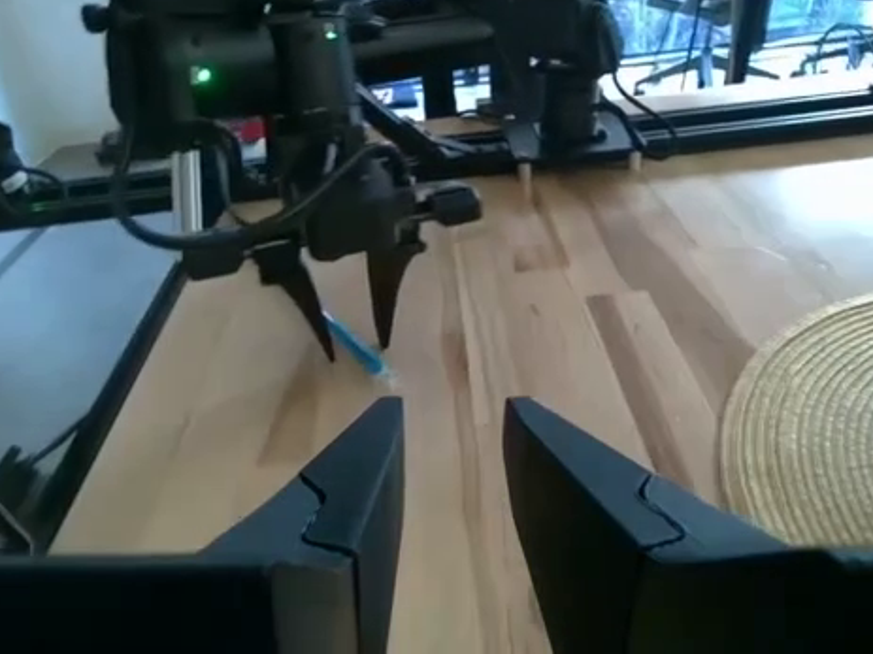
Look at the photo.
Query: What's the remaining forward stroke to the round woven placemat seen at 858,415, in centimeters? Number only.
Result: 19
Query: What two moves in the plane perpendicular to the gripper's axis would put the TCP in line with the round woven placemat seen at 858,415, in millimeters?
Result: 230 right, 105 down
